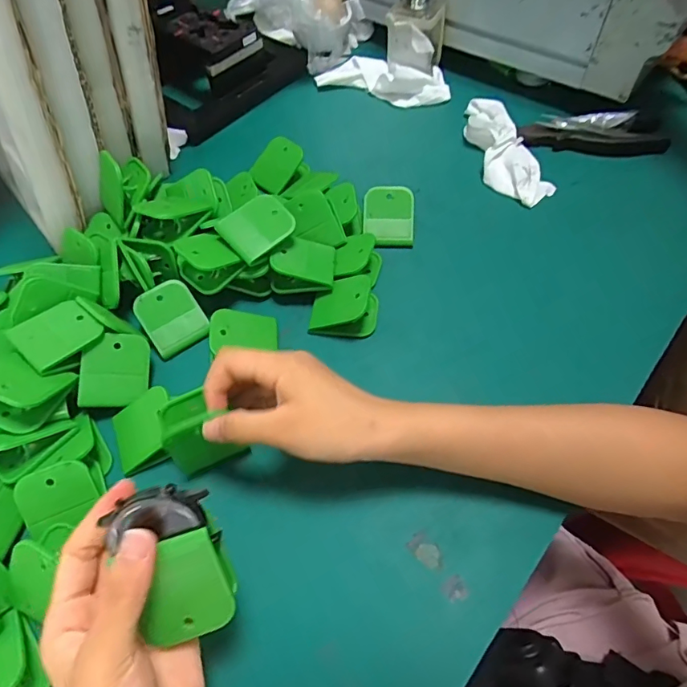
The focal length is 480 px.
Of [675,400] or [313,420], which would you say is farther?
[675,400]

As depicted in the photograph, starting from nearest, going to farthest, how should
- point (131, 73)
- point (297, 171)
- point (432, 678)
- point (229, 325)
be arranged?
point (432, 678) < point (229, 325) < point (131, 73) < point (297, 171)

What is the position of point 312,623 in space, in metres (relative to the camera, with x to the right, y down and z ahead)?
(-0.019, 0.176, 0.302)

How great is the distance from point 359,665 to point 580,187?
50.0 cm

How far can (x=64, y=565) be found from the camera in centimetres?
23.9

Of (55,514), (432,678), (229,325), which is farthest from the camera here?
(229,325)

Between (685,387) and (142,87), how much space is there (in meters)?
0.531

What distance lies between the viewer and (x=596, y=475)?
11.55 inches

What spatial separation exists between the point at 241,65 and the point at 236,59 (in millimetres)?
37

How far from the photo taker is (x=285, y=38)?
631mm

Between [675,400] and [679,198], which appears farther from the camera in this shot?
[679,198]

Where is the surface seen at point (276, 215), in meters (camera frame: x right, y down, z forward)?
(-0.055, -0.106, 0.398)

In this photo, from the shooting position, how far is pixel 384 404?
0.293 m

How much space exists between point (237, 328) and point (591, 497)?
277 millimetres

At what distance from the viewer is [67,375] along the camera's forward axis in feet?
1.137

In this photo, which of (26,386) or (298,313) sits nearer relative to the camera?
(26,386)

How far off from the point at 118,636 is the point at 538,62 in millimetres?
625

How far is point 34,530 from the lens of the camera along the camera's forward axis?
0.311 m

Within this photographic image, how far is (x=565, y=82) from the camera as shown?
516mm

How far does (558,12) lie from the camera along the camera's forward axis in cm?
47.5

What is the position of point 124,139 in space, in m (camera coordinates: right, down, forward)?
(-0.209, -0.195, 0.458)

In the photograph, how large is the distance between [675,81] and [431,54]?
275 millimetres

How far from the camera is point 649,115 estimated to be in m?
0.531
